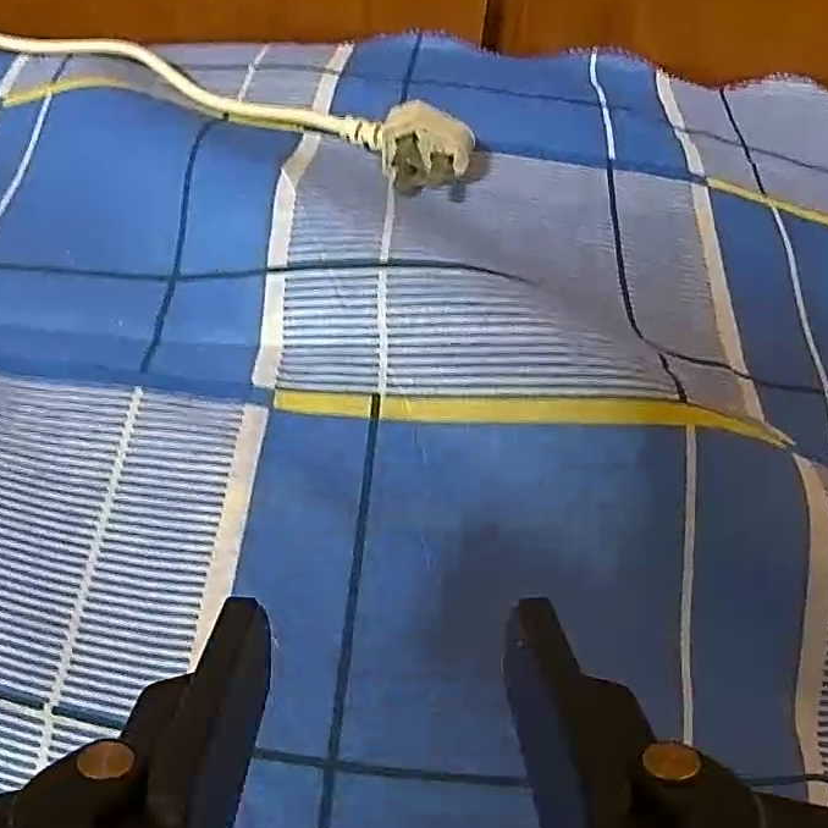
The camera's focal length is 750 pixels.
Input: For the loose plug seen at x=428, y=148, is its width over 80 mm?
Output: No
Input: Estimate how far from the lens the loose plug seen at x=428, y=148 is. I need it in mm. Answer in a sentence.
Output: I'd say 285 mm.
